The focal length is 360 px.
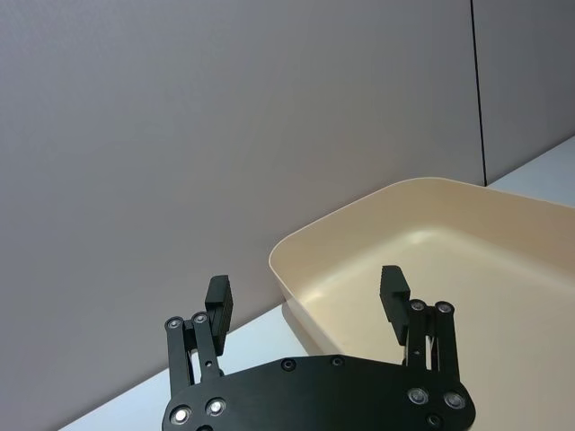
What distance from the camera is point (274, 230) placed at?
0.40 meters

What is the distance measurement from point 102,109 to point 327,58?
22.5 centimetres

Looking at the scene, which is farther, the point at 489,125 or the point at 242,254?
the point at 489,125

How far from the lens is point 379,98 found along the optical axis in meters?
0.42

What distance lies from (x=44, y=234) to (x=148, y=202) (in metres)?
0.09

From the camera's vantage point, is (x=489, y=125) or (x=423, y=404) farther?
(x=489, y=125)

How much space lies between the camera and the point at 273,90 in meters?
0.36

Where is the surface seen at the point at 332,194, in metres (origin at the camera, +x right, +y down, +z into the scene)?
(0.052, -0.019, 0.425)

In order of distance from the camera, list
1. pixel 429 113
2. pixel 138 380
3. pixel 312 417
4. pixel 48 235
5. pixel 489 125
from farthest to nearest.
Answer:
pixel 489 125 > pixel 429 113 > pixel 138 380 > pixel 48 235 > pixel 312 417

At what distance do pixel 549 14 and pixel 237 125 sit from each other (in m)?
0.50

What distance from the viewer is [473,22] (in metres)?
0.45

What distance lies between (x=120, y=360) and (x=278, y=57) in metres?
0.35

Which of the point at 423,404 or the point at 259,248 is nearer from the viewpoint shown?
the point at 423,404

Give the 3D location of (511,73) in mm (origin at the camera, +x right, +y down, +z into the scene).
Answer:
(320, -197, 505)

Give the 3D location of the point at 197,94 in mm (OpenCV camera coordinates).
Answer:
(-85, -107, 326)

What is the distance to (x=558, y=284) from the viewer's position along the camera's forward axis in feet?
1.07

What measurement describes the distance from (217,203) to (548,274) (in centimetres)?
33.1

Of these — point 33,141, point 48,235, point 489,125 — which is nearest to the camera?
point 33,141

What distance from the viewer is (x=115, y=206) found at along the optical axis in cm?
32.0

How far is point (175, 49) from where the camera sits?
30.8 cm

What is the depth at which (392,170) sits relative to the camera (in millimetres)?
455

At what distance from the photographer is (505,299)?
0.33 meters

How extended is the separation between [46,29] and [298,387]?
1.018 ft
